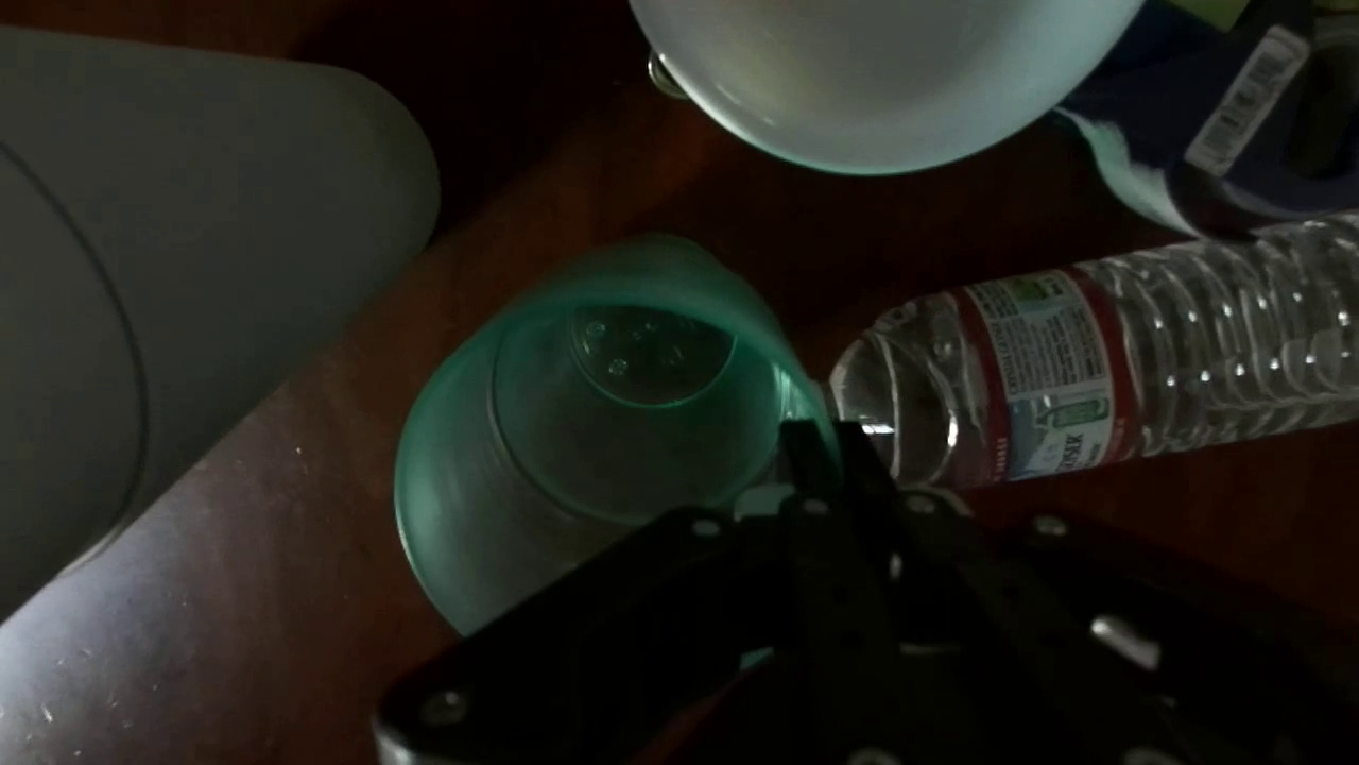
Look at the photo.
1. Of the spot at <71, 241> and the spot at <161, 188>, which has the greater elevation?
The spot at <71, 241>
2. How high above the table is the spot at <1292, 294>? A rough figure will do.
52mm
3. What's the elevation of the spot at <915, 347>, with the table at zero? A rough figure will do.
47mm
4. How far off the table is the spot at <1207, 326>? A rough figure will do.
55mm
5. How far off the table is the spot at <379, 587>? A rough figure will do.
0mm
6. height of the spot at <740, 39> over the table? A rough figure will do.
52mm
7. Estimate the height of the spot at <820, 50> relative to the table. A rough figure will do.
43mm
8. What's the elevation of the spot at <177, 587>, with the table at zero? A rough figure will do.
0mm
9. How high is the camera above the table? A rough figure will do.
270mm
